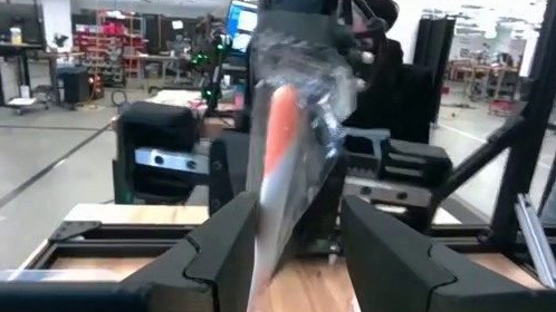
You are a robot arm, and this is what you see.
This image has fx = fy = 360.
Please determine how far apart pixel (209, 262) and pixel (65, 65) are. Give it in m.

It's about 6.148 metres.

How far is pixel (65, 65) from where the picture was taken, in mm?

It's about 5186 millimetres away.

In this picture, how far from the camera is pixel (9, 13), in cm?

The camera is 475.9 centimetres from pixel (9, 13).

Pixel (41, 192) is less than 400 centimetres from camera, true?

yes

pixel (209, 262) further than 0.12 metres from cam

no

